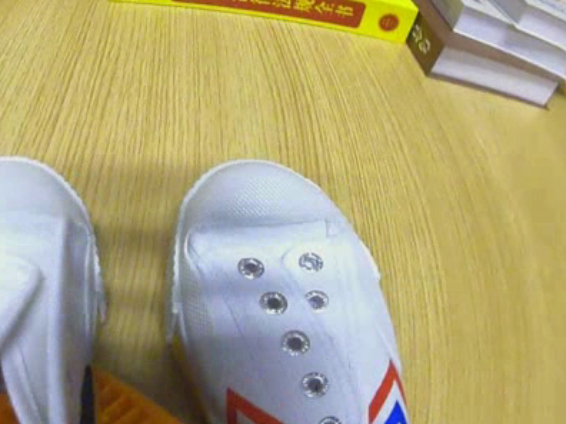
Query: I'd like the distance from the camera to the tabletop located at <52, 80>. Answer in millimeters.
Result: That's 251 millimeters.
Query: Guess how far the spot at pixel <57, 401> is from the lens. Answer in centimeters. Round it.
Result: It's about 10 centimeters away.
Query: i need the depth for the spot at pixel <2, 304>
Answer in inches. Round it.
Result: 4 inches or so.
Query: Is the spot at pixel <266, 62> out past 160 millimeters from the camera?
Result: Yep.
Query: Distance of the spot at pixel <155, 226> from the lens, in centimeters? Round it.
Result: About 21 centimeters.
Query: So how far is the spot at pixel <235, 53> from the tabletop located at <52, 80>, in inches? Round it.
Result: Estimated: 5 inches.
